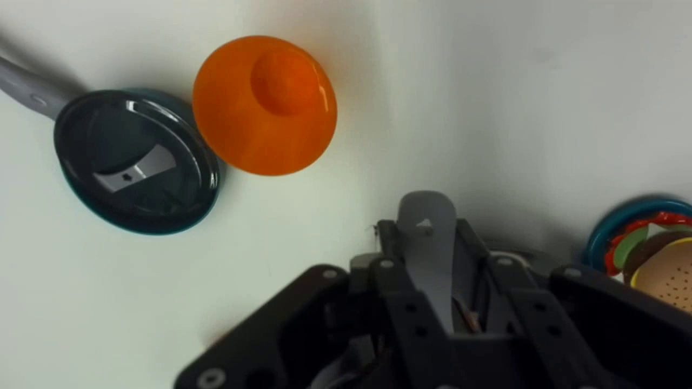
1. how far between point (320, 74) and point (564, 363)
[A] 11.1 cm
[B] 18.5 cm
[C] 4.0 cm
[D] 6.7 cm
B
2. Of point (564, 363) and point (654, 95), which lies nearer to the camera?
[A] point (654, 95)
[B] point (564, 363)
B
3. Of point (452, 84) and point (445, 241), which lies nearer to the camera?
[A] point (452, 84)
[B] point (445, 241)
B
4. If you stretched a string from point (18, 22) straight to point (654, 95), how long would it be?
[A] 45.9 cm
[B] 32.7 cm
A
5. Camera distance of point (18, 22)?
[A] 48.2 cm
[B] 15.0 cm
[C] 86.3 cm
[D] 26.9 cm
D
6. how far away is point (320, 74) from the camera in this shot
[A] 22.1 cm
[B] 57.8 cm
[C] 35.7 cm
A
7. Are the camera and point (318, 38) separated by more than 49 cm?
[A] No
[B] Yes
A
